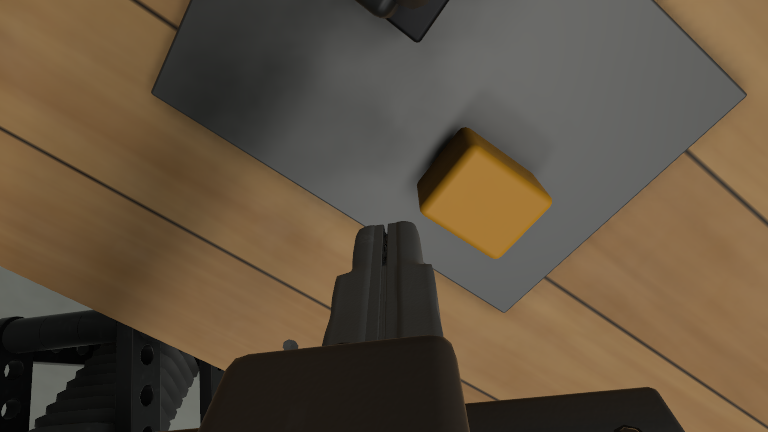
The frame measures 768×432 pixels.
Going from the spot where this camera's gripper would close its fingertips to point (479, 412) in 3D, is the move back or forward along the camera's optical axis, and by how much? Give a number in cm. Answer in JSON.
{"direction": "back", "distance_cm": 9.1}

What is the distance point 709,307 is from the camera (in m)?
0.313

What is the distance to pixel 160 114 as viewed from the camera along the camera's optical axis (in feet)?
0.832

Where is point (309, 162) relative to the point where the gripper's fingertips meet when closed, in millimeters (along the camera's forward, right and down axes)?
(100, -49, -48)

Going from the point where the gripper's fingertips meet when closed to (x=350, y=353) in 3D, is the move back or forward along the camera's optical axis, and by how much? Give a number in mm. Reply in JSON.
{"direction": "back", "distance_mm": 104}

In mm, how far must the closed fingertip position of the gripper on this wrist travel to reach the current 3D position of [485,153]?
90

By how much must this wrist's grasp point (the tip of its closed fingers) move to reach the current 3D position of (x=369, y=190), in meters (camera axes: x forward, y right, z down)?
(0.108, -0.012, -0.031)

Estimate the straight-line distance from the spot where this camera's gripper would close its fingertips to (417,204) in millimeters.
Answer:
116

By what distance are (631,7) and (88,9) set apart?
29.2 cm

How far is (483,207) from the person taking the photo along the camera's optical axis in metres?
0.228

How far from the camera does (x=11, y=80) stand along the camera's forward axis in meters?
0.246

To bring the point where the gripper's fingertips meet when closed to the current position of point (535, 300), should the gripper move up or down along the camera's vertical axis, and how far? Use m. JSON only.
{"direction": "down", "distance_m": 0.050}

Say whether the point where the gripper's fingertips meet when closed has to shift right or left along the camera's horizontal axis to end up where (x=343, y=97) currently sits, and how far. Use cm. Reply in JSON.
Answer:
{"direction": "left", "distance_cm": 2.6}

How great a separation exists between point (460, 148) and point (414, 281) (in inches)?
4.99

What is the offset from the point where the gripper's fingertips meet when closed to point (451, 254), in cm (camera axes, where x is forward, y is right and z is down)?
(12.9, 4.4, 1.2)

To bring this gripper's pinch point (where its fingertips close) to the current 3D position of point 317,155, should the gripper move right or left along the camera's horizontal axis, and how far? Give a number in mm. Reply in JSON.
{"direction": "left", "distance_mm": 44}

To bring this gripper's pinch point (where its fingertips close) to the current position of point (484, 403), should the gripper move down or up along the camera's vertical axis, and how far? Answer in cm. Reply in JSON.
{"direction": "down", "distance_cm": 1.6}

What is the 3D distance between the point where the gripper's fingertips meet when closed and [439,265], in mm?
140

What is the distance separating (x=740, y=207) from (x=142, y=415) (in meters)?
0.616

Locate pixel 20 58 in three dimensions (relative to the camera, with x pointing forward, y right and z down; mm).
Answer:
(240, -212, -92)
